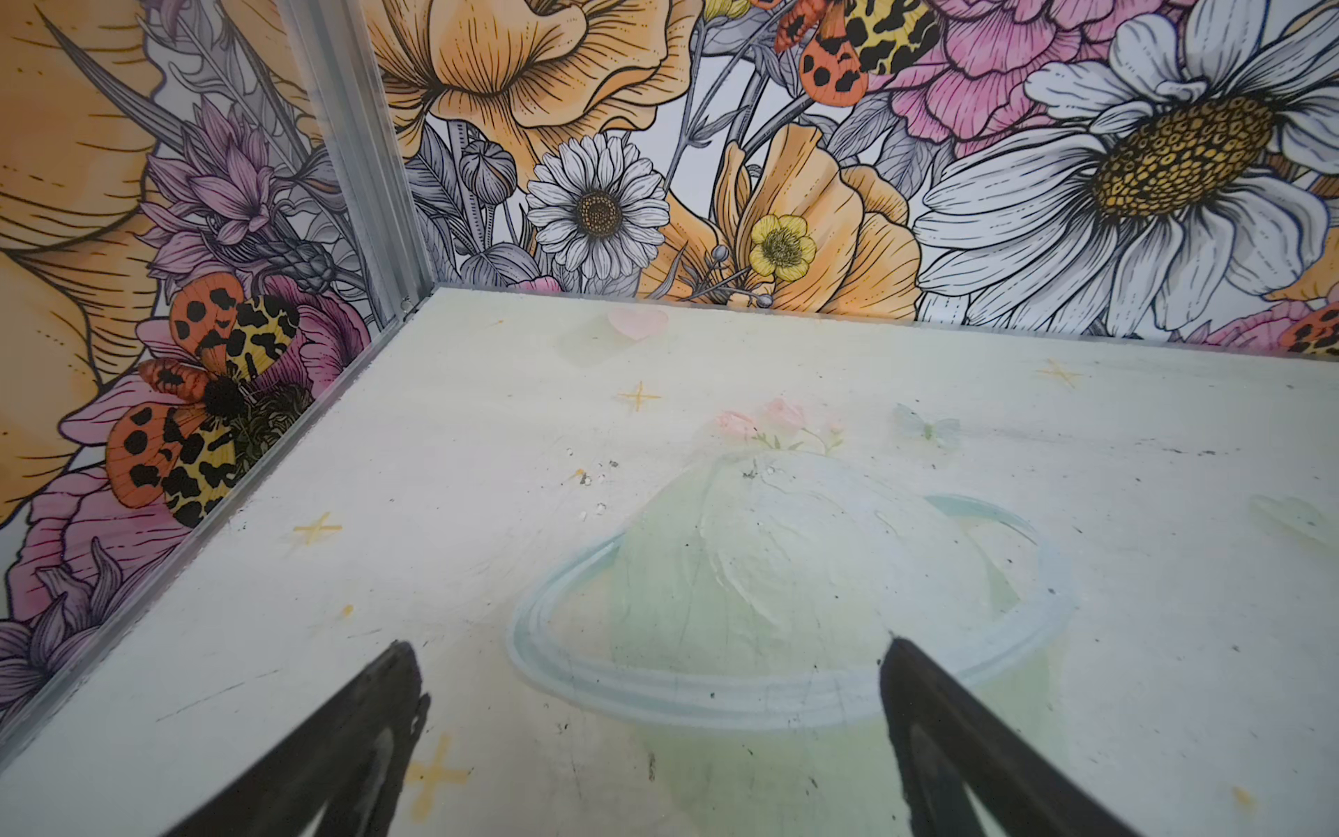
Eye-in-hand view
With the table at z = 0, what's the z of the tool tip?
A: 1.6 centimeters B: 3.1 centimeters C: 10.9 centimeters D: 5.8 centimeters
C
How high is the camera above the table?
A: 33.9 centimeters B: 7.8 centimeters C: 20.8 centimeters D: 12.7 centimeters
C
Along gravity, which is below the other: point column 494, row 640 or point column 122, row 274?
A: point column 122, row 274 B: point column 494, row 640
B
